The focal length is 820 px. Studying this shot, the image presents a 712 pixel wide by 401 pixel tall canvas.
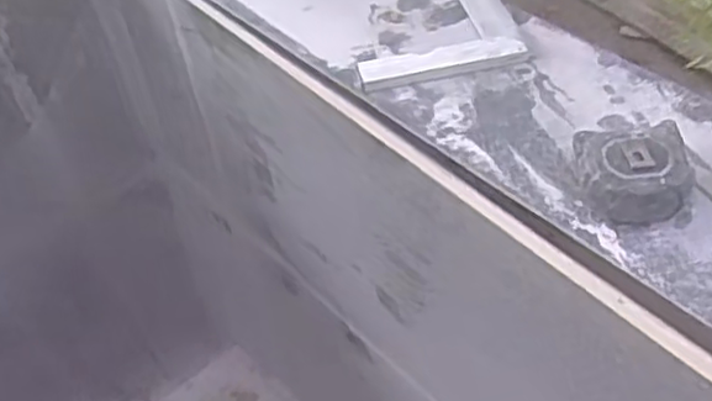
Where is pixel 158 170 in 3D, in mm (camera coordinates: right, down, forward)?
(-329, -50, 1425)

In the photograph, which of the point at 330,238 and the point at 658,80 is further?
the point at 330,238

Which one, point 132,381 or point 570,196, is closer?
point 570,196

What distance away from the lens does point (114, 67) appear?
4.135ft

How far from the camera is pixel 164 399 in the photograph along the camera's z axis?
1659 millimetres

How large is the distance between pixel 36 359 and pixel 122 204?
33.4cm

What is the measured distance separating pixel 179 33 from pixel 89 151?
0.346 meters

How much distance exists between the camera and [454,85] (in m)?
0.750

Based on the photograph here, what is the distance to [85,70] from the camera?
124.3cm

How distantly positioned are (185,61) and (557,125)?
0.595m

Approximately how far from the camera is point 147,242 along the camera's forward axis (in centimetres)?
151.2

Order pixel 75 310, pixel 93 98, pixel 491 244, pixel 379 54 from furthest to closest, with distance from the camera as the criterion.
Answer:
1. pixel 75 310
2. pixel 93 98
3. pixel 379 54
4. pixel 491 244

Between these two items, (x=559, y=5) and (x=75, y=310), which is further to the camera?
(x=75, y=310)

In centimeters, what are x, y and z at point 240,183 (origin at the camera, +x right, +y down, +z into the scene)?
(-16.2, -2.4, 118.3)

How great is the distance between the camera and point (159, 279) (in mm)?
1555

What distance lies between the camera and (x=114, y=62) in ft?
4.120

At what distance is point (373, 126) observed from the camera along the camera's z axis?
2.497 ft

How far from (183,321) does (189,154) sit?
0.372m

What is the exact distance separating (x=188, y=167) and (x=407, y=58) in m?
0.751

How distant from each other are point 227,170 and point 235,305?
1.594 ft

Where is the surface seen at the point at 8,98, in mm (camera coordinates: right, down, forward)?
(-480, -142, 1203)

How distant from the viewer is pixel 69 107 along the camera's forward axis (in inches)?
49.51

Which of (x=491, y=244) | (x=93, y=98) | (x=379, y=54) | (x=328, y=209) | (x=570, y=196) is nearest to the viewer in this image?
(x=570, y=196)
